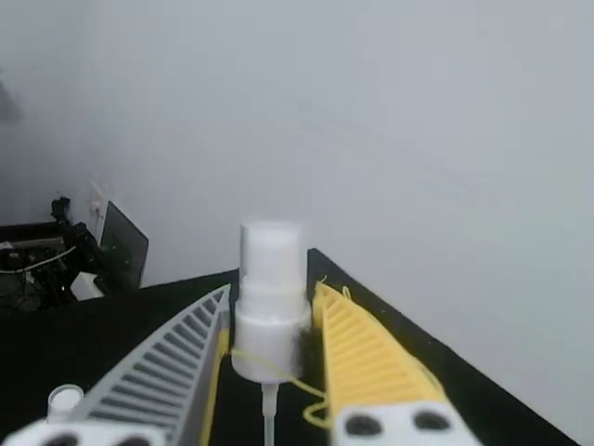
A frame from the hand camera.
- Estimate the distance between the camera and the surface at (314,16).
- 0.764 m.
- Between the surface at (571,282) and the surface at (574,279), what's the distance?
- 0.005 m.
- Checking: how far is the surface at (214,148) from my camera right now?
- 1.004 m.
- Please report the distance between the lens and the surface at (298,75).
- 0.800 m.
